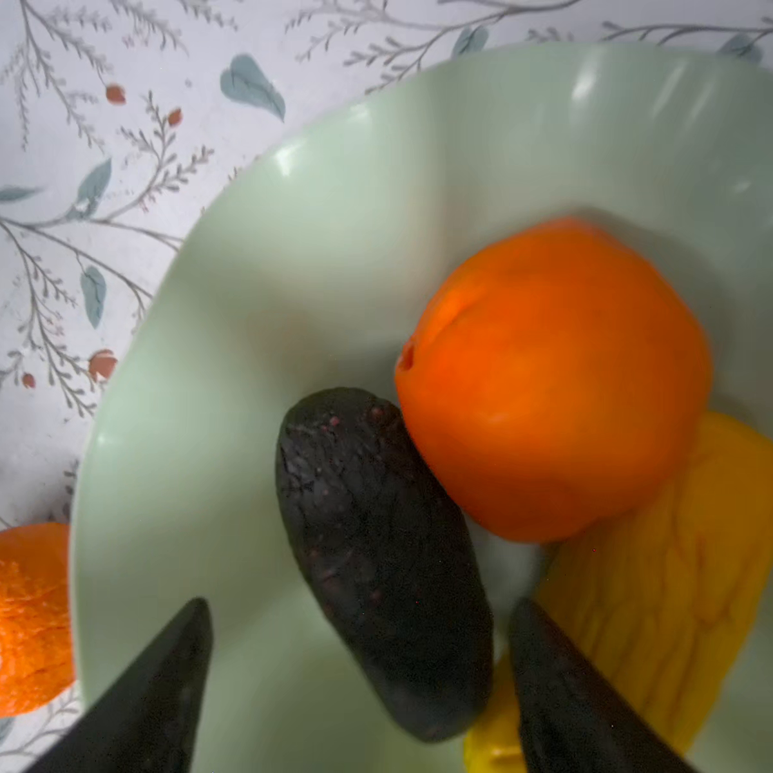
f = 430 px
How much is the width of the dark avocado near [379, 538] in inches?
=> 1.6 inches
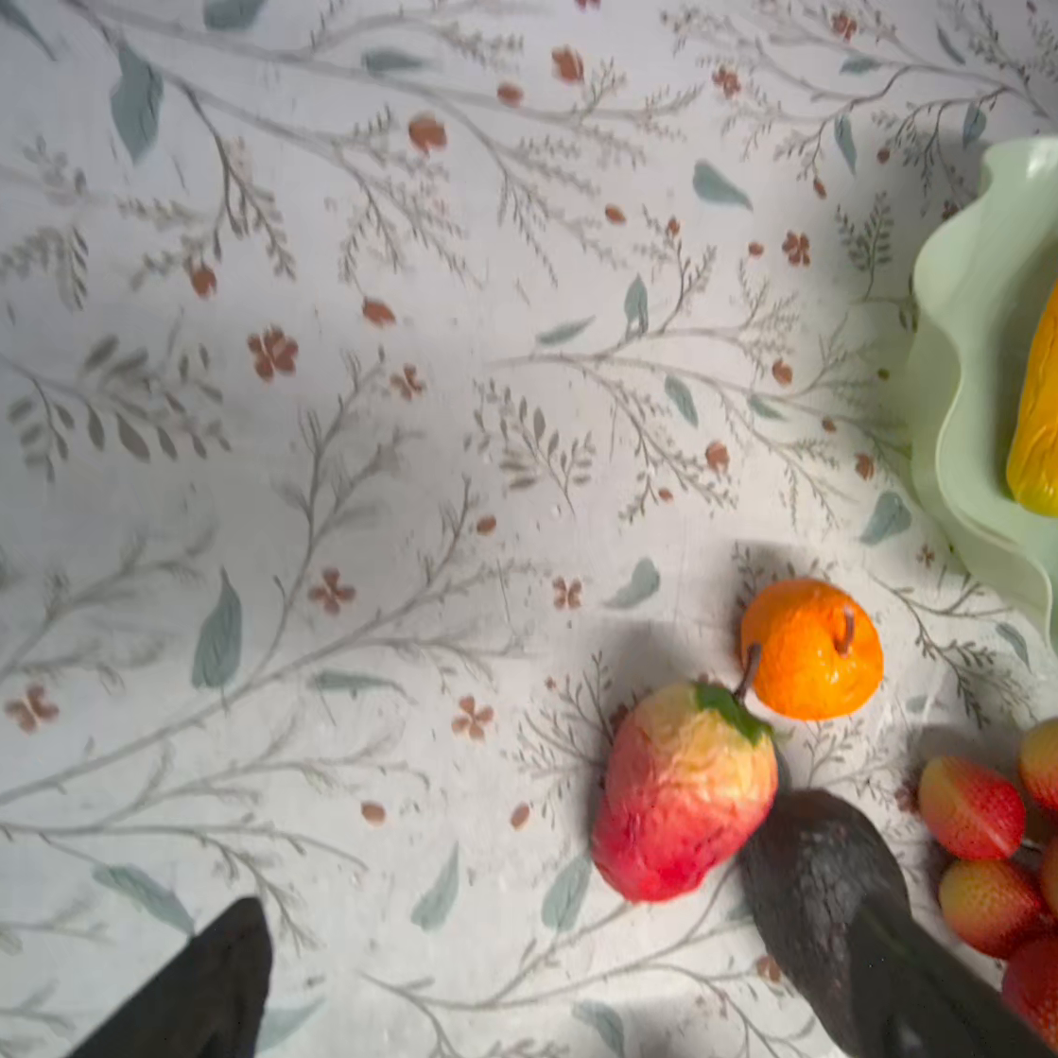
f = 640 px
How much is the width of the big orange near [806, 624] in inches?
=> 1.7 inches
